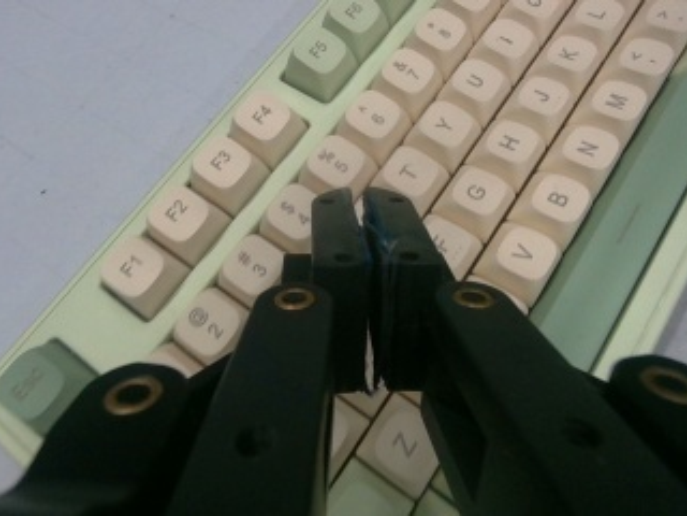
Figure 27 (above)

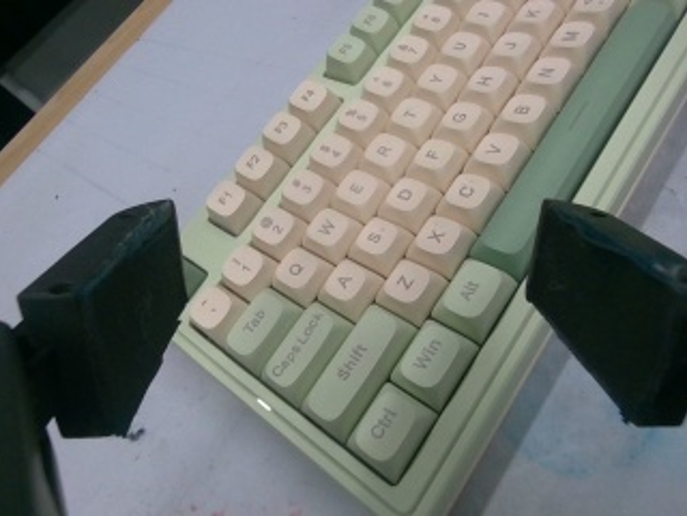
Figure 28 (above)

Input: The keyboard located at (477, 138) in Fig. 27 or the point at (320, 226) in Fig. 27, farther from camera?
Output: the keyboard located at (477, 138) in Fig. 27
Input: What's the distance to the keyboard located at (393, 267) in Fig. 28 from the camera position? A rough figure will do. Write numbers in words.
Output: one hundred fifty-nine millimetres
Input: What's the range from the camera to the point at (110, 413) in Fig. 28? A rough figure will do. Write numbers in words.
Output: seventy-two millimetres
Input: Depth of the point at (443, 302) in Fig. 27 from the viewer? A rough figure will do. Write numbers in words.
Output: seventy-eight millimetres
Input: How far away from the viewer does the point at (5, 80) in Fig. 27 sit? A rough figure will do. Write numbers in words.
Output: two hundred eleven millimetres
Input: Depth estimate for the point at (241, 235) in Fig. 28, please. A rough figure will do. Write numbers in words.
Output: one hundred eighty-seven millimetres
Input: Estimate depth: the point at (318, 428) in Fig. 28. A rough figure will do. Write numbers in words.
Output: one hundred forty-three millimetres
